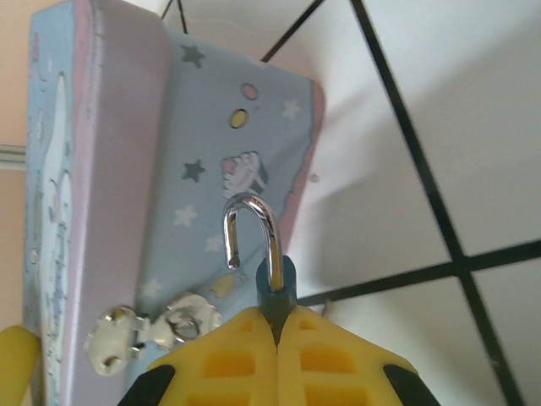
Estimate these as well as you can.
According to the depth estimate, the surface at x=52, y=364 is 4 inches from the camera.
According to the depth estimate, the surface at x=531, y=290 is 3 inches from the camera.
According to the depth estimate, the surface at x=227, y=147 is 4 inches from the camera.
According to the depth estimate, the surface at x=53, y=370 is 4 inches from the camera.
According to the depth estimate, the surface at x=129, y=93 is 3 inches from the camera.
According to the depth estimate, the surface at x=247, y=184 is 4 inches from the camera.
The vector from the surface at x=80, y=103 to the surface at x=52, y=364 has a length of 3 inches.
